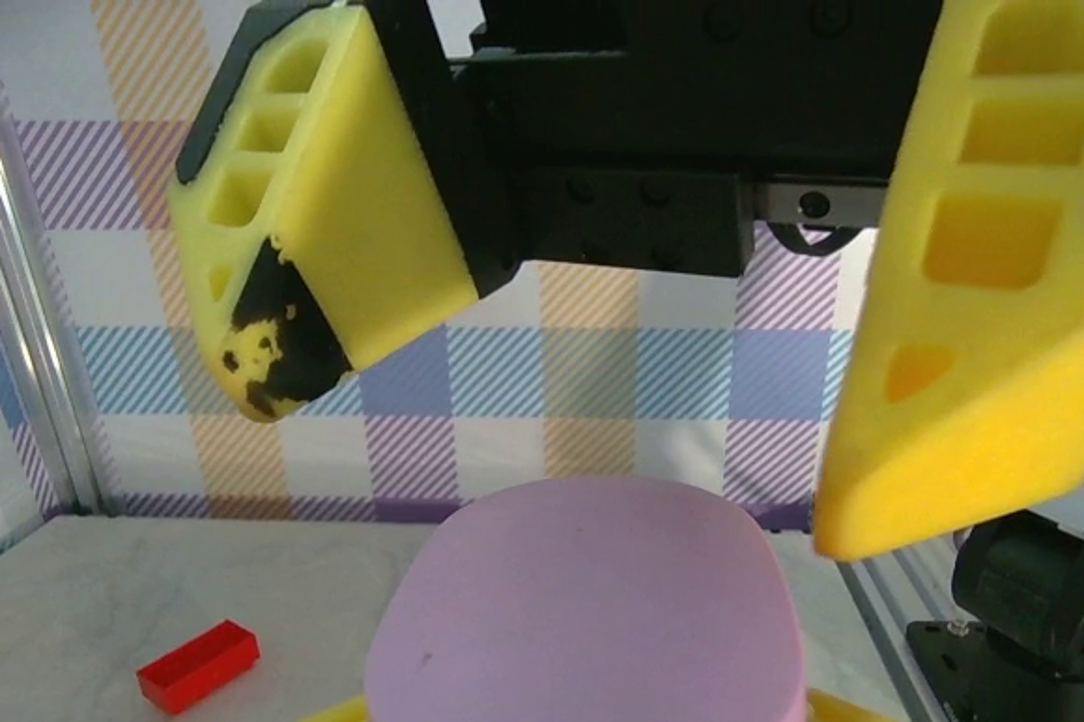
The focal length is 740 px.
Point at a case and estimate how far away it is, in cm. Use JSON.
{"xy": [589, 674], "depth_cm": 6.3}
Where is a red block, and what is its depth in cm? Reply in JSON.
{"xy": [197, 666], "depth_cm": 47.1}
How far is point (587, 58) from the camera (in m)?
0.128
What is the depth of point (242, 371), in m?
0.100
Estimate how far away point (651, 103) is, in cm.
13.0
